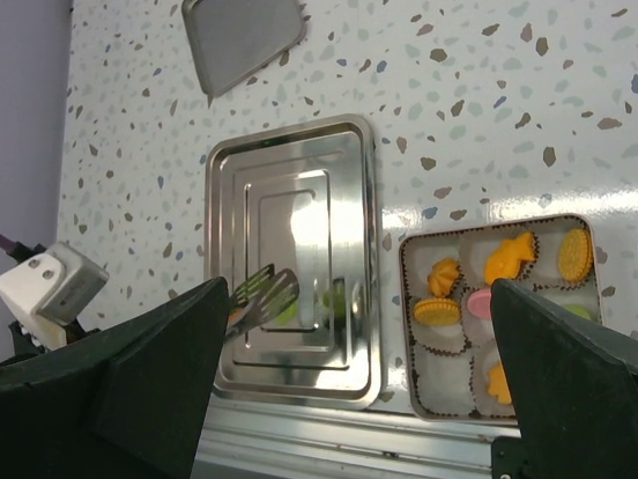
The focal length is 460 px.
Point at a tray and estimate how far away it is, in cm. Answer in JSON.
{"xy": [290, 190], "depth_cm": 59.0}
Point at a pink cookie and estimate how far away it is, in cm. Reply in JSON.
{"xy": [477, 302], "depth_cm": 43.8}
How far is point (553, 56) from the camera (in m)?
0.468
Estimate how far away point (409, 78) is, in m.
0.535
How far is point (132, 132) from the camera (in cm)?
73.5
